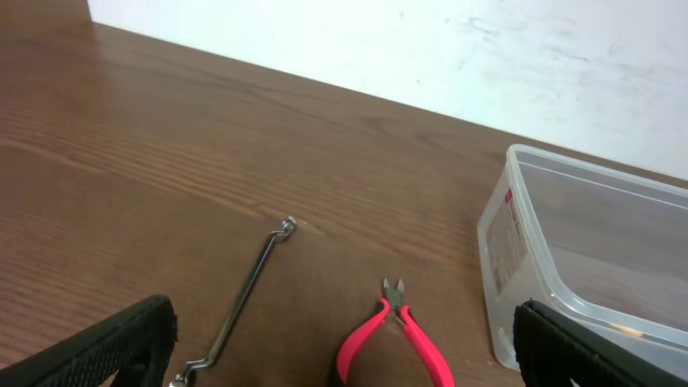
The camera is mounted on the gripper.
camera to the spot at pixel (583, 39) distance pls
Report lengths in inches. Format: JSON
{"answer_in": 18.9}
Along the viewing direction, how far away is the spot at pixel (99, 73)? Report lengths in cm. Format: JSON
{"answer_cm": 47.9}
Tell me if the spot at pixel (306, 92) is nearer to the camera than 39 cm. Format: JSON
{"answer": false}
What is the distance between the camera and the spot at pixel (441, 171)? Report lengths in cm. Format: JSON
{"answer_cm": 45.6}
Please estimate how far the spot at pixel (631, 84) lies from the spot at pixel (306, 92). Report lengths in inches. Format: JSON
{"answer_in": 18.9}
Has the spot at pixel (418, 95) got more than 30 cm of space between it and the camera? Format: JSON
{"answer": true}
